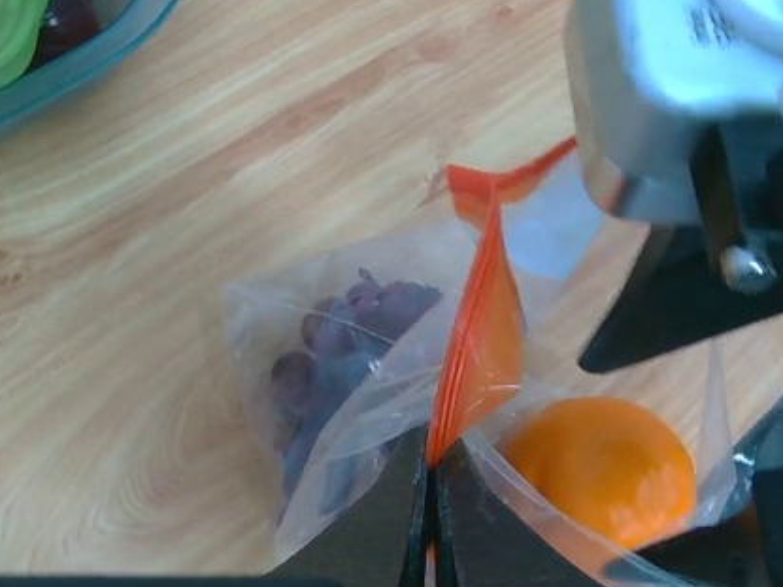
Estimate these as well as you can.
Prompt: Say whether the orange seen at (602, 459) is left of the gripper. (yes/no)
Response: no

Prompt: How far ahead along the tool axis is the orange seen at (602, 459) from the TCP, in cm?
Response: 6.8

